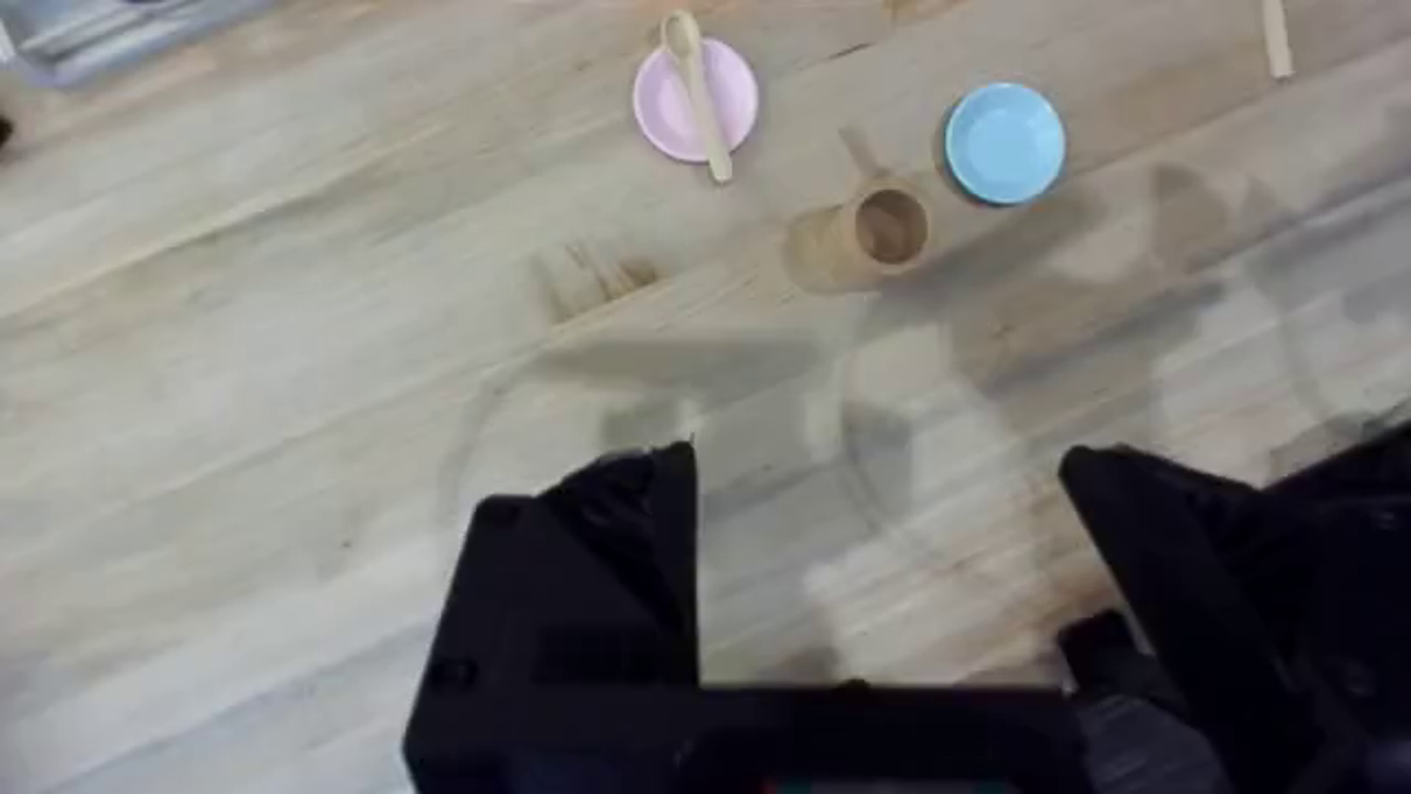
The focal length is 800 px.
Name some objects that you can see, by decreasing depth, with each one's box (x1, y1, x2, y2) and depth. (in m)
- blue plate: [944, 84, 1067, 205], 0.528 m
- pink plate: [633, 37, 758, 163], 0.515 m
- wooden cup: [785, 176, 935, 293], 0.508 m
- wooden spoon: [661, 11, 732, 183], 0.507 m

